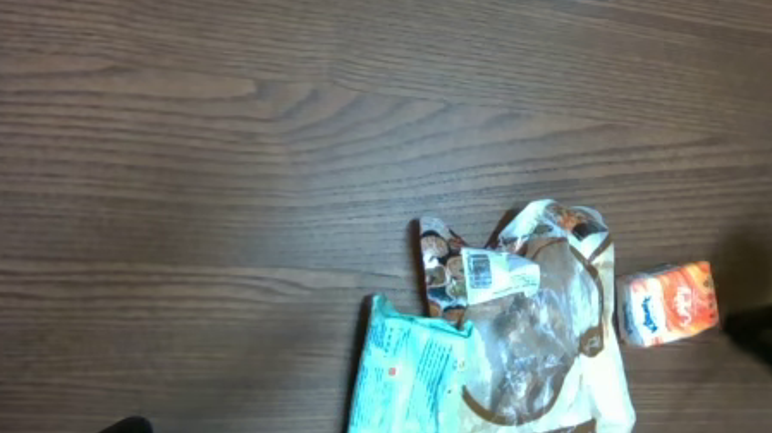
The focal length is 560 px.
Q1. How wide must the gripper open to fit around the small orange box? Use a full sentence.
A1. Edge to edge, the small orange box spans 54 mm.

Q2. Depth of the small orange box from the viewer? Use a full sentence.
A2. The small orange box is at a depth of 416 mm.

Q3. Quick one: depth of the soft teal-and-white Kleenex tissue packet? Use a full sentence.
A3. The depth of the soft teal-and-white Kleenex tissue packet is 363 mm.

